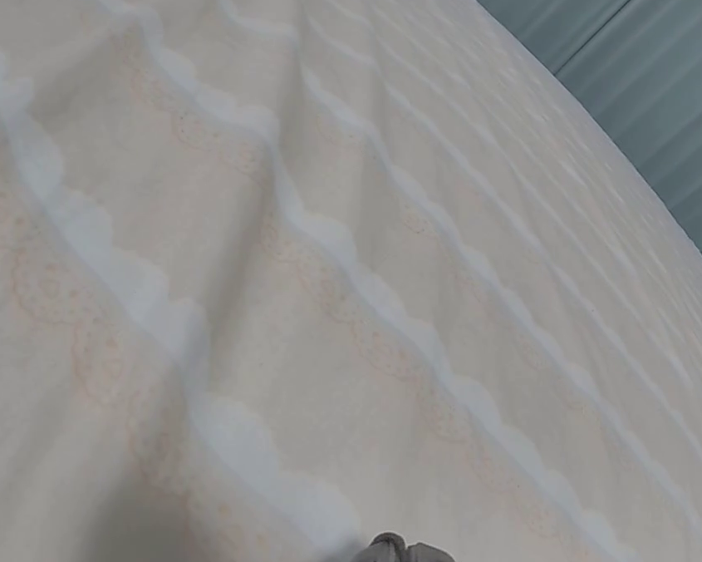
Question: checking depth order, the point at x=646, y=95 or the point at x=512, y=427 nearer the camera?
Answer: The point at x=512, y=427.

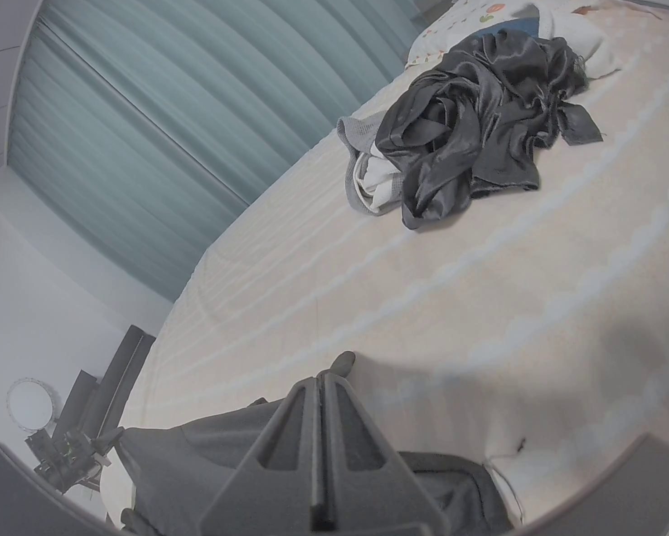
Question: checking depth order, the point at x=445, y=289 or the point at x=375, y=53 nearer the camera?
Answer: The point at x=445, y=289.

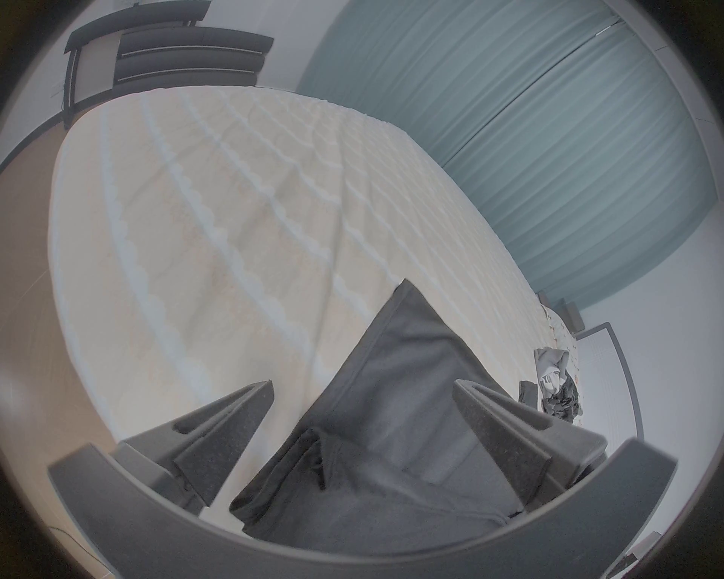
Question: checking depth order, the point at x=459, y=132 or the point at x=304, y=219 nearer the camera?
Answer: The point at x=304, y=219.

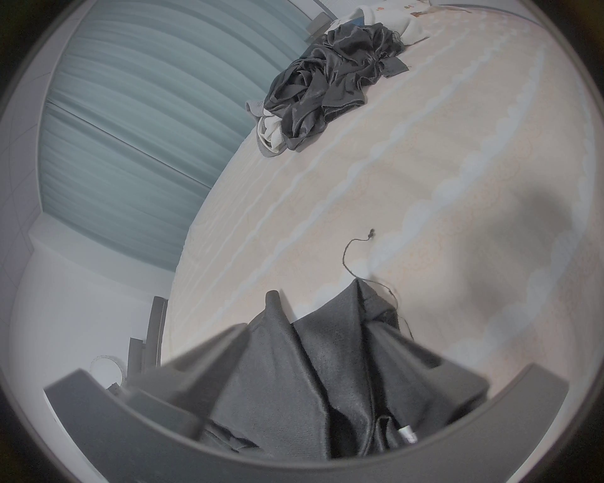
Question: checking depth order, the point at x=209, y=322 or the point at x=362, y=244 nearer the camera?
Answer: The point at x=362, y=244.

